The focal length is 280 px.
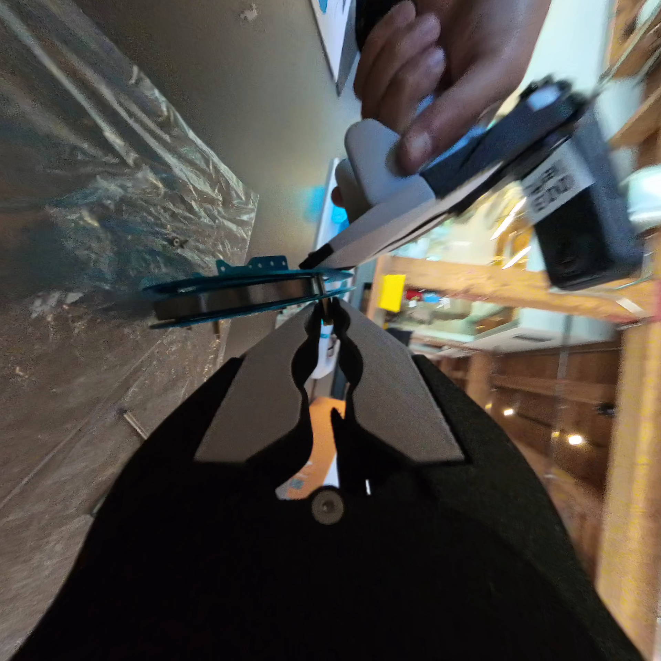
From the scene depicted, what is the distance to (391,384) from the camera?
0.274 ft

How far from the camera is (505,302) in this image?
2.56 metres

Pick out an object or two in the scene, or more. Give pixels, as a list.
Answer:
- small blue bracket [252, 266]

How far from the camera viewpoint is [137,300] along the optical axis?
164mm

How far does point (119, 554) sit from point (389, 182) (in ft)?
0.50

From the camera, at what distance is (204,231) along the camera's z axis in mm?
206

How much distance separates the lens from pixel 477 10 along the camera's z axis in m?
0.13

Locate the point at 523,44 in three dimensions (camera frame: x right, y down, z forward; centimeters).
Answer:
(8.7, -12.9, 12.5)

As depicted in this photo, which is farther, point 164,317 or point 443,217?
point 443,217

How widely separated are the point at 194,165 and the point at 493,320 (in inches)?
209.29

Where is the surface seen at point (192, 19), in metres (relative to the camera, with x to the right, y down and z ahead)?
(-0.083, -0.187, 0.167)

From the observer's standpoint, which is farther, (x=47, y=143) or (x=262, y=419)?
(x=47, y=143)

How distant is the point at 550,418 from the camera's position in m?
4.37

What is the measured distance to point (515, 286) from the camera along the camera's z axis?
7.953ft

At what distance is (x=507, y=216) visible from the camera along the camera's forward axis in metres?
4.57

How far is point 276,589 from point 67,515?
179 mm

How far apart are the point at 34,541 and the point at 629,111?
602.7 cm

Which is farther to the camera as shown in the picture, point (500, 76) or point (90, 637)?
point (500, 76)
